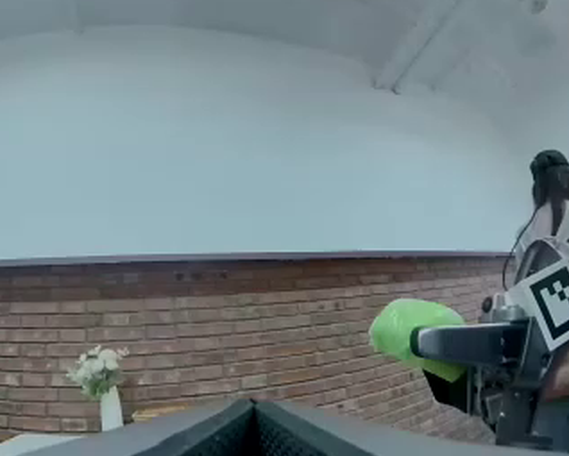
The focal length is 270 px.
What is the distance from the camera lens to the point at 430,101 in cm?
235.1

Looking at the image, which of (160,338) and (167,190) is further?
(167,190)

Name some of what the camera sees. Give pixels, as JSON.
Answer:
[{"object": "cabbage", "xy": [399, 319]}]

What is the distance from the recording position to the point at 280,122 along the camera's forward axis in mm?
1481

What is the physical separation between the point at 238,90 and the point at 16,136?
1.199 metres

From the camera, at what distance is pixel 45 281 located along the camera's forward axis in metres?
0.859

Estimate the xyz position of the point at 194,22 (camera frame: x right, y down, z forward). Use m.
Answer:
(-0.601, -1.507, 1.678)

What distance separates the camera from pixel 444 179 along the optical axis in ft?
5.944

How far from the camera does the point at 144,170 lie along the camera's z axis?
1077mm

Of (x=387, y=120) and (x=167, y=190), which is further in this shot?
(x=387, y=120)

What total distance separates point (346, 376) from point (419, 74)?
2724 millimetres

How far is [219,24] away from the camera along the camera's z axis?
1.735m

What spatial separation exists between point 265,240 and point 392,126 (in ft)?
4.533

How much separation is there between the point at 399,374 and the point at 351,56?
2.425m

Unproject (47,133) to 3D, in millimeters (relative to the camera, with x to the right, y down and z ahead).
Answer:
(-1102, -499, 994)

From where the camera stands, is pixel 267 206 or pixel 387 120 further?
pixel 387 120

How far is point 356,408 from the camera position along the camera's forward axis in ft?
3.462

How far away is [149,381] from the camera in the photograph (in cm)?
84.2
